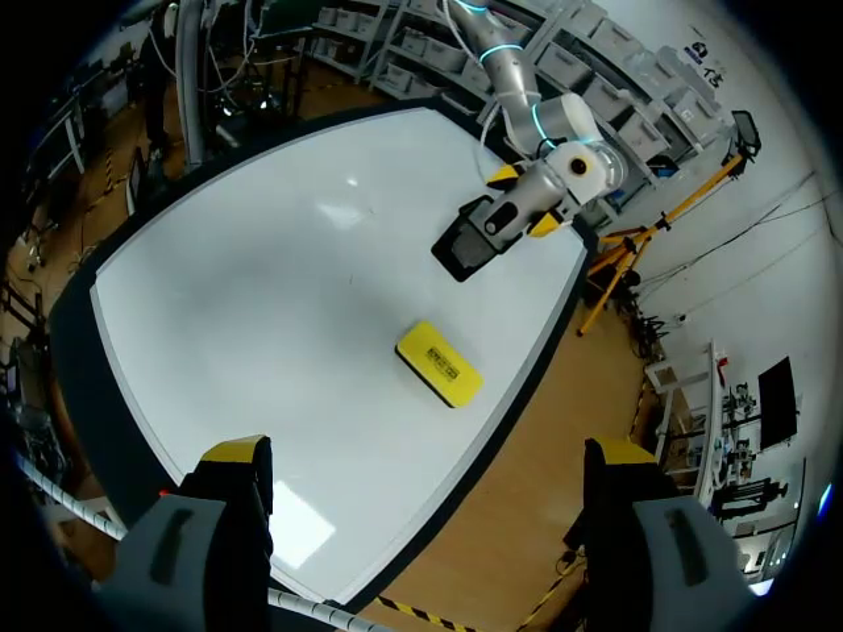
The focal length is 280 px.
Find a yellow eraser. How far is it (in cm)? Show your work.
Pixel: (426, 349)
Edges: (407, 333), (472, 397)
Size in pixels = sqrt((472 - 407)^2 + (397 - 333)^2) = 91 px
Actual size ≈ 10.9 cm
Distance = focal length * actual size / size in pixels = 280 * 10.9 / 91 = 33.5 cm
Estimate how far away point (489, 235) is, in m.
0.331
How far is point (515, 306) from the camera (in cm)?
43.9
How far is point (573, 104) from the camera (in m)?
0.305
